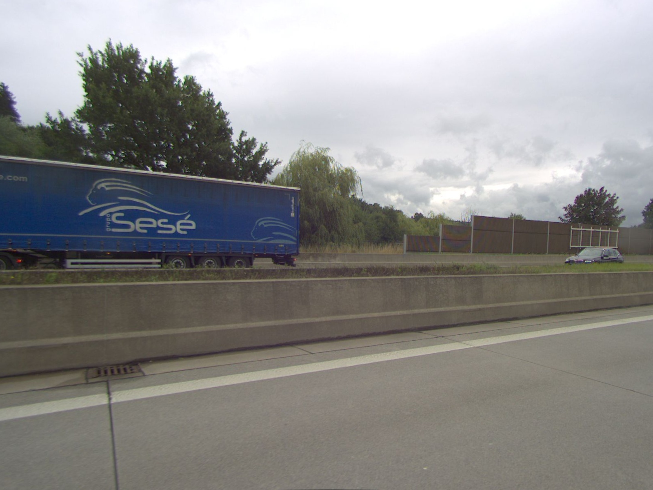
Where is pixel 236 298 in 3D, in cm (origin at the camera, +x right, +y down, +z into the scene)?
(-133, 76, 596)

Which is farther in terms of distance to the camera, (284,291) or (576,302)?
(576,302)

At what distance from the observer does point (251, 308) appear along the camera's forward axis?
6.08 metres

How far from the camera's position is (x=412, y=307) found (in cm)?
765

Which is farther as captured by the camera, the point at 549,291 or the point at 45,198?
the point at 45,198

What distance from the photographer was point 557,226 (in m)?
44.2

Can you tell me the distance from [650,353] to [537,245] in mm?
40570

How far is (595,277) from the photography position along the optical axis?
11.1 m

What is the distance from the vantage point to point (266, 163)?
3085 centimetres

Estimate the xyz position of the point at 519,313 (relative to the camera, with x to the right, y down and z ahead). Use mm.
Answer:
(4505, 1536, 9275)

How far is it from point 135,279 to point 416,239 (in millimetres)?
29537

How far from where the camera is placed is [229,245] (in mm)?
17791

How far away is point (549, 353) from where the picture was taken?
18.7 feet

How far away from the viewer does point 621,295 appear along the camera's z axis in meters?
11.7

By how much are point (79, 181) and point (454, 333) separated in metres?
14.4

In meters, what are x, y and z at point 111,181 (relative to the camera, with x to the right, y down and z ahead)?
(-8.20, -2.34, 15.50)

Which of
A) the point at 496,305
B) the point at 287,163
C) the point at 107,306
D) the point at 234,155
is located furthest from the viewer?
the point at 287,163

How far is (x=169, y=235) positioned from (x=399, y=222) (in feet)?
152

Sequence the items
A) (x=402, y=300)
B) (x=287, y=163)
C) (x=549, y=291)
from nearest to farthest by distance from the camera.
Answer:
(x=402, y=300)
(x=549, y=291)
(x=287, y=163)

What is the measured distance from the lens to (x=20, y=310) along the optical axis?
4711 mm

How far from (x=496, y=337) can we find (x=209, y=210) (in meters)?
13.6

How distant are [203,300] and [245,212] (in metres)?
12.8

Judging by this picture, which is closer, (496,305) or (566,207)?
(496,305)
